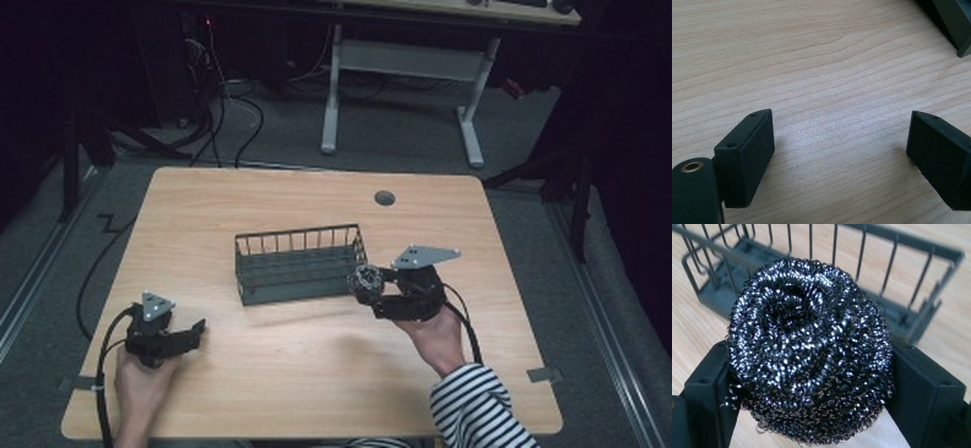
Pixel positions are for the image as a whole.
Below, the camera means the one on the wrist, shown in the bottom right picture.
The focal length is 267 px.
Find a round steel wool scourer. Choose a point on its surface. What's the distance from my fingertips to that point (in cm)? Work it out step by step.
Where the fingertips would meet: at (811, 364), depth: about 11.2 cm
Round steel wool scourer: at (810, 349), depth: about 7.5 cm
Ahead = object depth - fingertip depth = 7.5 - 11.2 = -3.7 cm
Right of the fingertips: about -0.3 cm
Down from the fingertips: about -0.6 cm
Total distance = sqrt(ahead^2 + right^2 + down^2) = sqrt((-3.7)^2 + (-0.3)^2 + (-0.6)^2) = 3.8 cm
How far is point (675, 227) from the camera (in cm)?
22.9
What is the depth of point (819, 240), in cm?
37.2
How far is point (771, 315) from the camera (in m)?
0.083
